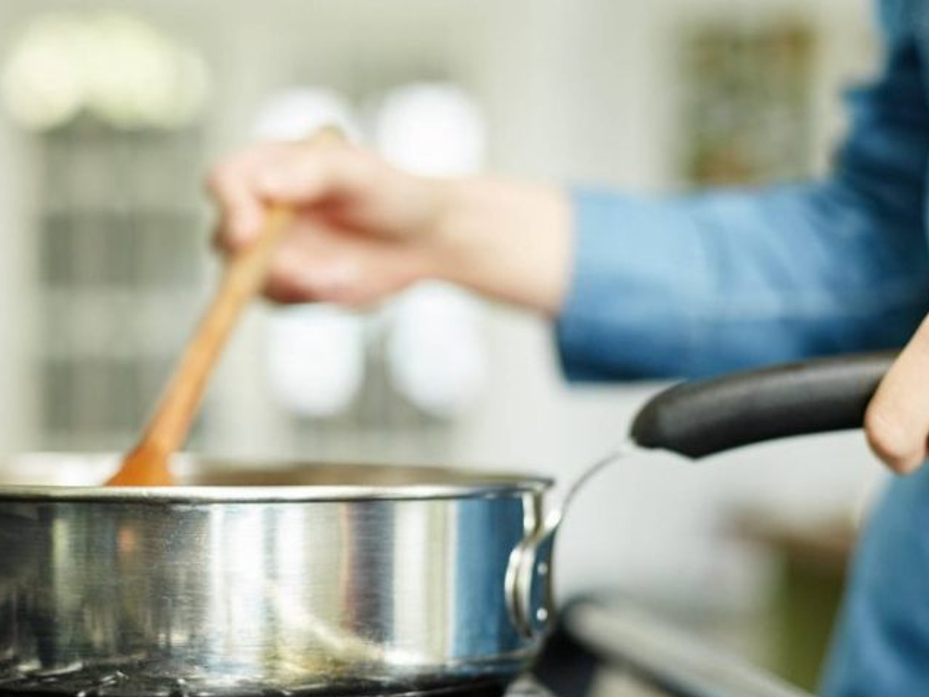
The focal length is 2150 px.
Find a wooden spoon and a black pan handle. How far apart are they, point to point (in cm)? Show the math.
Wooden spoon: pixel (204, 351), depth ≈ 86.3 cm
Black pan handle: pixel (760, 407), depth ≈ 69.8 cm
Offset in the image plane ≈ 19.5 cm
Depth offset = 86.3 − 69.8 = 16.5 cm
Total distance = √(offset in the image plane² + depth offset²) = √(19.5² + 16.5²) = 25.5 cm
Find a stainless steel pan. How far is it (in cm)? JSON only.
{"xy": [215, 577], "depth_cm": 64.5}
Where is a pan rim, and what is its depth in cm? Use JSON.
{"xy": [37, 490], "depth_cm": 64.4}
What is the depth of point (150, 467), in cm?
81.6
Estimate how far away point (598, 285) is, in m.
0.956
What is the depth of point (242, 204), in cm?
90.6
